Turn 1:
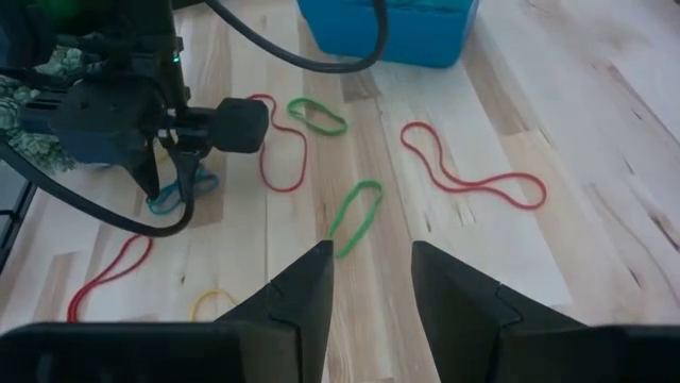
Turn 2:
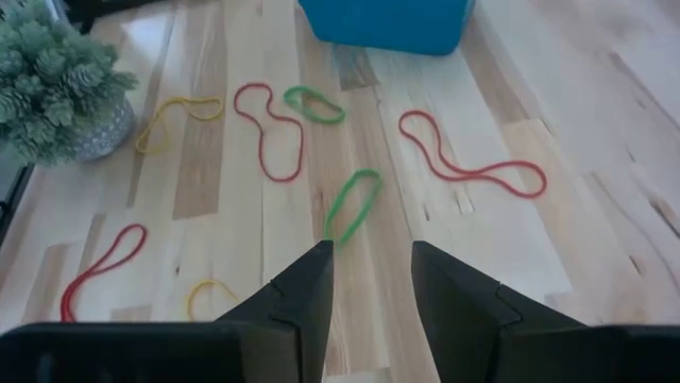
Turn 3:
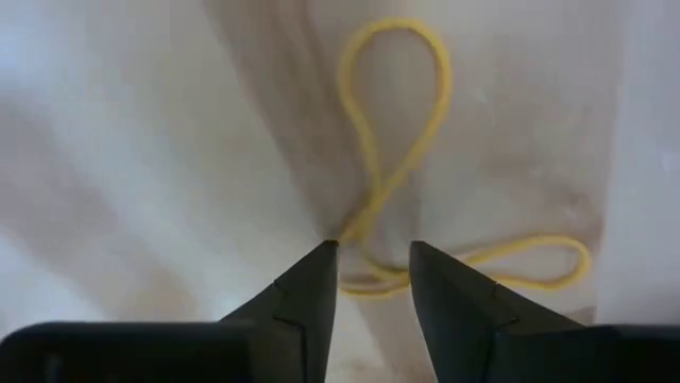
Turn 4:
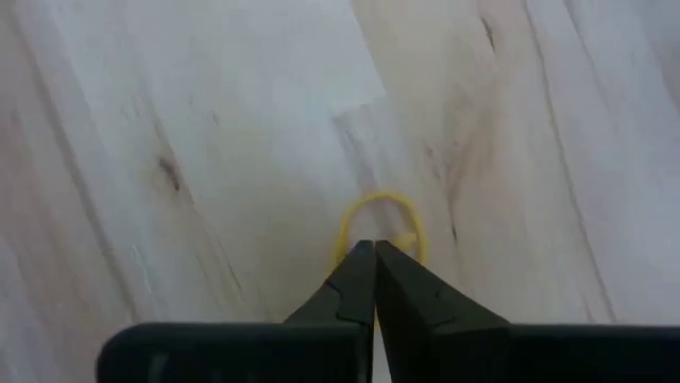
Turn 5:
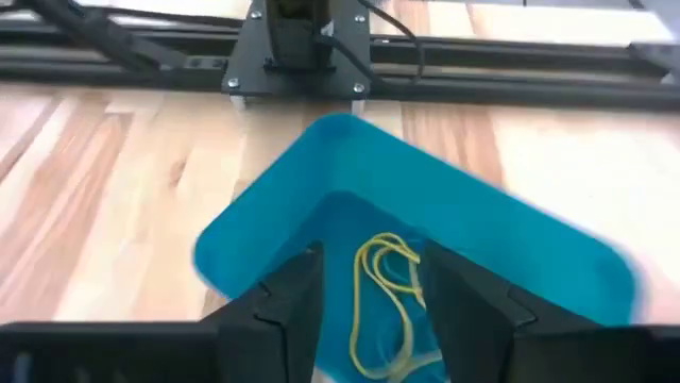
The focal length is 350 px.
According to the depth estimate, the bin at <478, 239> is 21.7 cm from the camera.
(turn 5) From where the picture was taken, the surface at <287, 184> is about 22.0 cm away.
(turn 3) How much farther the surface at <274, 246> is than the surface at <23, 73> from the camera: 3.2 cm.
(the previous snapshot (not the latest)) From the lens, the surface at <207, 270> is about 10.5 cm away.
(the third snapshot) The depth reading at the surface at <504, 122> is 9.3 cm.
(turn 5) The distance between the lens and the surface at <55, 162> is 27.2 cm.
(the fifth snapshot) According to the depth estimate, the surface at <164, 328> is 3.5 cm from the camera.
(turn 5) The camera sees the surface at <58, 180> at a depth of 26.2 cm.
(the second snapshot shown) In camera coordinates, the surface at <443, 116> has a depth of 32.5 cm.
